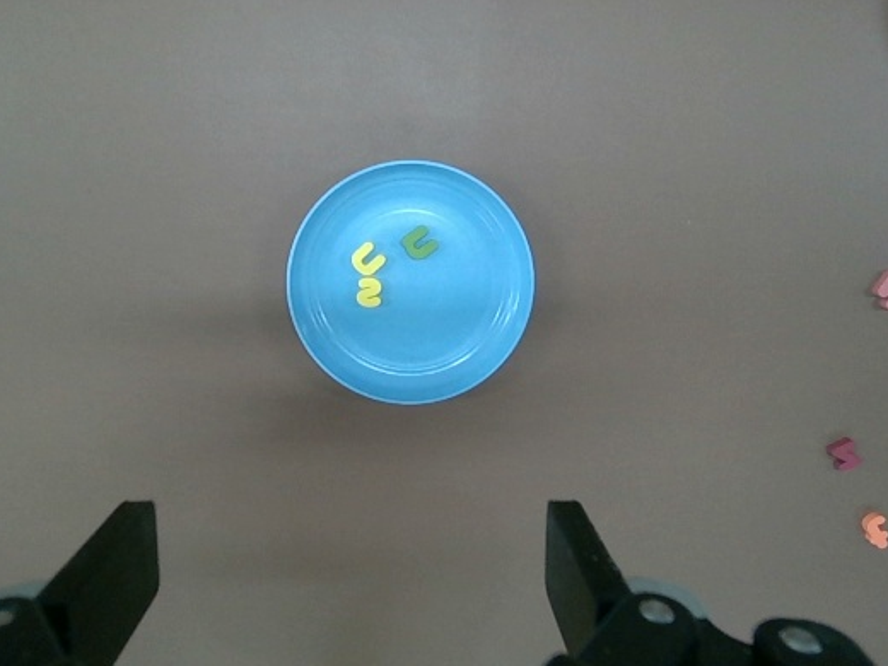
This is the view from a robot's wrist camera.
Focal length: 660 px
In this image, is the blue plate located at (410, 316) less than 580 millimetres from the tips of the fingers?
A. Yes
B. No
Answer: A.
